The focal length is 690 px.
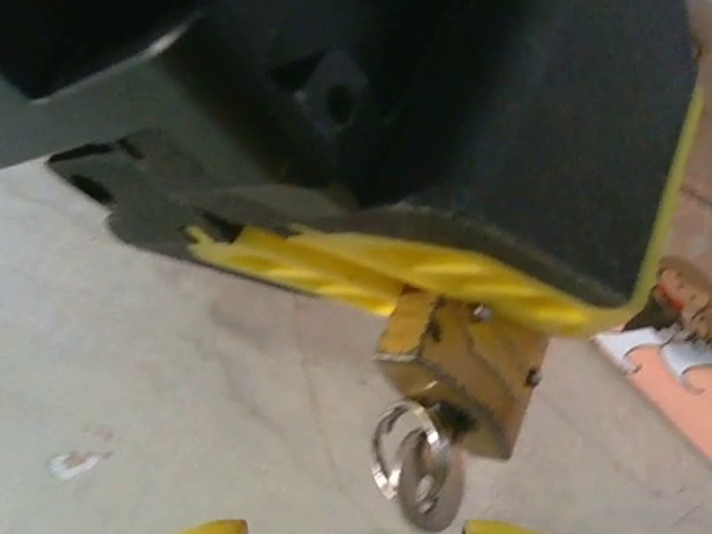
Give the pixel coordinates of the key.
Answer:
(414, 466)

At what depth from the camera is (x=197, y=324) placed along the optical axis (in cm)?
15.9

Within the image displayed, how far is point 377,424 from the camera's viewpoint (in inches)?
6.07

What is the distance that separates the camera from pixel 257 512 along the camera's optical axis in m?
0.139

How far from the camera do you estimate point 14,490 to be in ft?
0.433

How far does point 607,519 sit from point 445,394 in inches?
3.31

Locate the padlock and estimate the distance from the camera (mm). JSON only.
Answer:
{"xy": [468, 369], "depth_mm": 92}

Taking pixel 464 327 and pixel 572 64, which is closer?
pixel 572 64

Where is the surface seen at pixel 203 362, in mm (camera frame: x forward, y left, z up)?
(154, 34, -22)

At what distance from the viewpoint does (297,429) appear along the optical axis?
15.0 centimetres

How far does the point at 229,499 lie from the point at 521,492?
0.211 feet

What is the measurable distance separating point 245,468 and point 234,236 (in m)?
0.080

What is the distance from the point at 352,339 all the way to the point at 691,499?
8.8cm

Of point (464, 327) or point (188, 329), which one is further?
point (188, 329)

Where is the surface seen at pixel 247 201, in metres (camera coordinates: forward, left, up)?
(0.060, 0.009, 0.006)

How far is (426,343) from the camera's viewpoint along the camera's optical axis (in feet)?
0.289

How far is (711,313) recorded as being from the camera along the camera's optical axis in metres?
0.153

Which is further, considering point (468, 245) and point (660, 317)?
point (660, 317)

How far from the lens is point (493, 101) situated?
0.188 ft
